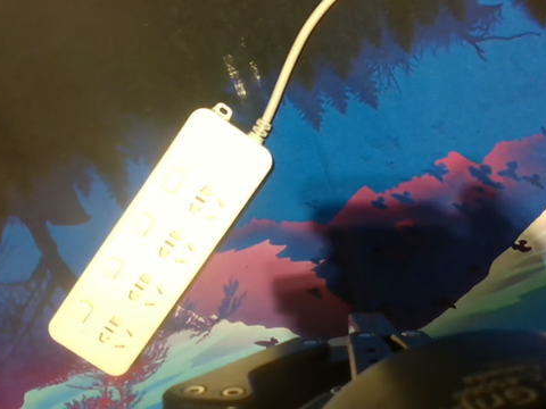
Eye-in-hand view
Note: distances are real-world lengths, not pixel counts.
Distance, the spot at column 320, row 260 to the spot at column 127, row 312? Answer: 6.4 inches
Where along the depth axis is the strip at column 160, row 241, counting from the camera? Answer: 16.2 inches
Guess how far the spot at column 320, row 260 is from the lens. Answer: 16.9 inches
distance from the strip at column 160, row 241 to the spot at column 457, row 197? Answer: 9.6 inches
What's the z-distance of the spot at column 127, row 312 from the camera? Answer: 16.6 inches
